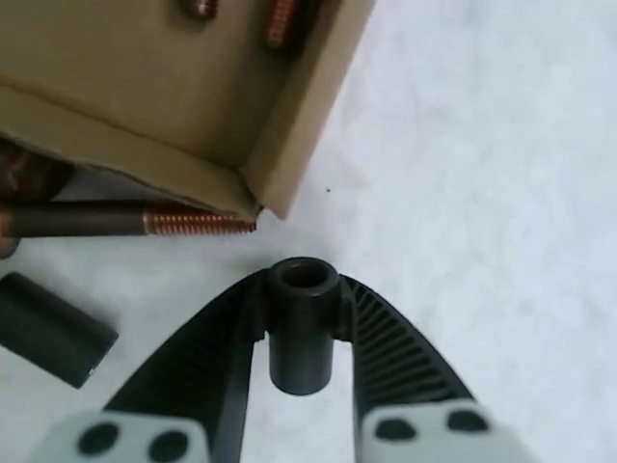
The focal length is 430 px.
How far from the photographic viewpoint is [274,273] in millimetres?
119

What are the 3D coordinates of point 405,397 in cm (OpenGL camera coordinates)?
(1.8, -3.2, -8.4)

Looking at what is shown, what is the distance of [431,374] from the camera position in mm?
90

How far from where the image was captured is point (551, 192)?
0.143m

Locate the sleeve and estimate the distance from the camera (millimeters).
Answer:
(301,338), 118 millimeters

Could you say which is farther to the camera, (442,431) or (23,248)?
(23,248)

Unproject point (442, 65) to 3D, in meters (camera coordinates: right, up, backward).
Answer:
(0.038, 0.050, -0.130)

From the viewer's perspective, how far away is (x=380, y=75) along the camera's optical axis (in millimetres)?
128

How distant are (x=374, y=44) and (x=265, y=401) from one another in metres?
0.119

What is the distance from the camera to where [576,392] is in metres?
0.160

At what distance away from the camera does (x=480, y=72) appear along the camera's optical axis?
0.433ft

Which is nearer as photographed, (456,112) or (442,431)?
(442,431)

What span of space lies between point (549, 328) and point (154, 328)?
5.31 inches

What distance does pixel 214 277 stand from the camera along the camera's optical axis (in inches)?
5.38

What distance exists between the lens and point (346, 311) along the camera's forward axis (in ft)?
0.384
